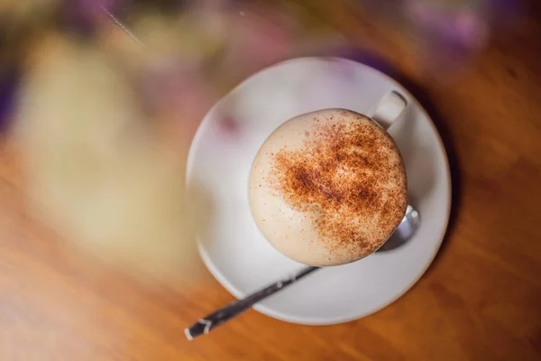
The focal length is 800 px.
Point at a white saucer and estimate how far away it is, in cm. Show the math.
Location: (240, 227)
Edges: (265, 69), (362, 316)
Size in the image = √((362 − 265)² + (316 − 69)²) = 265 px
Real size ≈ 14.9 cm
Depth = focal length × real size / size in the image = 800 × 14.9 / 265 = 45.0 cm
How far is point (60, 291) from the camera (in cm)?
46.0
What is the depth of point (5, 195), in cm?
46.2
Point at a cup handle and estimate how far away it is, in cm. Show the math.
Location: (389, 109)
Edges: (377, 122), (401, 95)
Size in the image = √((401 − 377)² + (122 − 95)²) = 36 px
Real size ≈ 2.0 cm
Depth = focal length × real size / size in the image = 800 × 2.0 / 36 = 44.4 cm
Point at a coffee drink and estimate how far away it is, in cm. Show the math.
Location: (328, 187)
Edges: (263, 234), (393, 142)
Size in the image = √((393 − 263)² + (234 − 142)²) = 159 px
Real size ≈ 7.9 cm
Depth = focal length × real size / size in the image = 800 × 7.9 / 159 = 39.7 cm
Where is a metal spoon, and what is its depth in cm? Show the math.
Location: (279, 285)
Edges: (184, 332), (418, 220)
Size in the image = √((418 − 184)² + (332 − 220)²) = 259 px
Real size ≈ 14.5 cm
Depth = focal length × real size / size in the image = 800 × 14.5 / 259 = 44.8 cm
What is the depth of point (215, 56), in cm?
47.1
